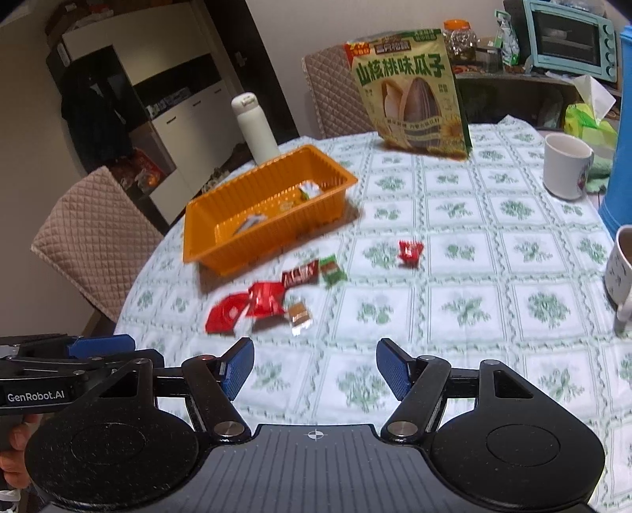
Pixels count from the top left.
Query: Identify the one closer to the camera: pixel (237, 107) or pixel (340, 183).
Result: pixel (340, 183)
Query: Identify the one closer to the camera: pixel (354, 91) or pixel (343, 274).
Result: pixel (343, 274)
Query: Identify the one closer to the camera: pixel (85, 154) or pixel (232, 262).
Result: pixel (232, 262)
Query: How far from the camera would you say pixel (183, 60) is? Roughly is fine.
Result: 2040 mm
